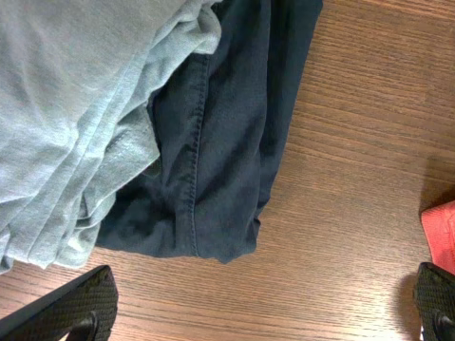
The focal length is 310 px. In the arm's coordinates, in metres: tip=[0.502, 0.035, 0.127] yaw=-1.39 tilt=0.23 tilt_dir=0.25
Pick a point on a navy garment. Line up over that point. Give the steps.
Navy garment: at (185, 210)
Where the gripper would land: (269, 184)
Offset right in the picture ≈ -0.049 m
Offset up in the picture ≈ -0.008 m
Picture right, in the arm's axes = (cos(yaw), sin(yaw)) = (cos(-1.39), sin(-1.39)) = (0.180, -0.984)
Picture up, in the arm's axes = (-sin(yaw), cos(yaw)) = (0.984, 0.180)
Move = offset right × picture right + offset up × picture up = -0.049 × (0.180, -0.984) + (-0.008) × (0.984, 0.180) = (-0.017, 0.047) m
Target = tip + move = (0.502, 0.035) + (-0.017, 0.047) = (0.485, 0.082) m
Length of the move = √((-0.017)² + 0.047²) = 0.050 m
Lined up before the move (within 0.02 m)? 0.050 ≥ 0.02, so no
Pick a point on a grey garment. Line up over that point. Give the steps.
Grey garment: at (69, 60)
Where the gripper would land: (269, 184)
Offset right in the picture ≈ -0.078 m
Offset up in the picture ≈ 0.070 m
Picture right, in the arm's axes = (cos(yaw), sin(yaw)) = (cos(-1.39), sin(-1.39)) = (0.180, -0.984)
Picture up, in the arm's axes = (-sin(yaw), cos(yaw)) = (0.984, 0.180)
Move = offset right × picture right + offset up × picture up = -0.078 × (0.180, -0.984) + 0.070 × (0.984, 0.180) = (0.055, 0.089) m
Target = tip + move = (0.502, 0.035) + (0.055, 0.089) = (0.557, 0.124) m
Length of the move = √(0.055² + 0.089²) = 0.105 m
Lined up before the move (within 0.02 m)? 0.105 ≥ 0.02, so no
